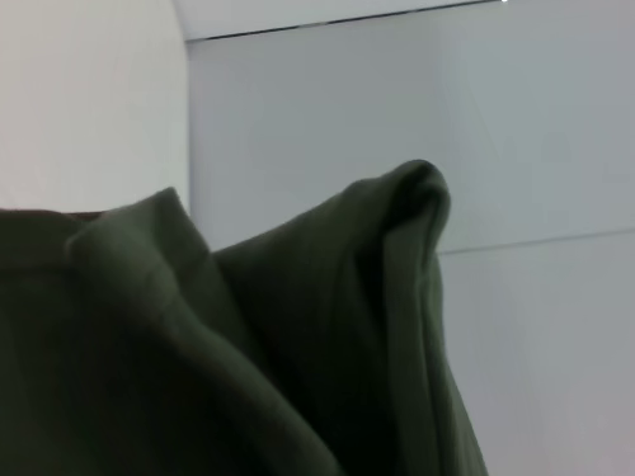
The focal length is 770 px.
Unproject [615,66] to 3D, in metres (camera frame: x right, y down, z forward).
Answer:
(0.377, -0.218, 0.998)

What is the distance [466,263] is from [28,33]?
1.779 feet

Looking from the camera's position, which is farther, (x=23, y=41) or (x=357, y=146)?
(x=357, y=146)

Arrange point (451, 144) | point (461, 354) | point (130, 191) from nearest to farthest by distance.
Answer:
point (130, 191) < point (461, 354) < point (451, 144)

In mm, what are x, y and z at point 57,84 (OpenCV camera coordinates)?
(-174, -103, 517)

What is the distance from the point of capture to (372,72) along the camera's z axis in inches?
40.48

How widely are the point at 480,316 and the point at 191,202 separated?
14.65 inches

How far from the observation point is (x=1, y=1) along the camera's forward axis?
1.444 feet

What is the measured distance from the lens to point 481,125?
965 mm

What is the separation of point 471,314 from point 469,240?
9.3cm

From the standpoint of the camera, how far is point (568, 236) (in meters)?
0.871

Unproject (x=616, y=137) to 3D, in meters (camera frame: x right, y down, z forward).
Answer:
(0.355, -0.120, 0.937)

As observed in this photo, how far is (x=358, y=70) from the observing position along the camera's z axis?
103.4cm

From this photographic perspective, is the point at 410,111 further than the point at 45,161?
Yes

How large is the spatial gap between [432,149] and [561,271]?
0.217 metres

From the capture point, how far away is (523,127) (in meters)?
0.959

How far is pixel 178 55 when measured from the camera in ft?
3.341

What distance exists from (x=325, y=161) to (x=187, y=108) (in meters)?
0.210

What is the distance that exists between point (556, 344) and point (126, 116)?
48.4 centimetres

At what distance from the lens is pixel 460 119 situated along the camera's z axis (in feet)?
3.194

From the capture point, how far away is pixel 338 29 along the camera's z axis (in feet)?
3.530

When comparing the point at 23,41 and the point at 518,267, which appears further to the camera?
the point at 518,267

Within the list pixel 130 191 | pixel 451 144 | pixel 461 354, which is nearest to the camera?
pixel 130 191
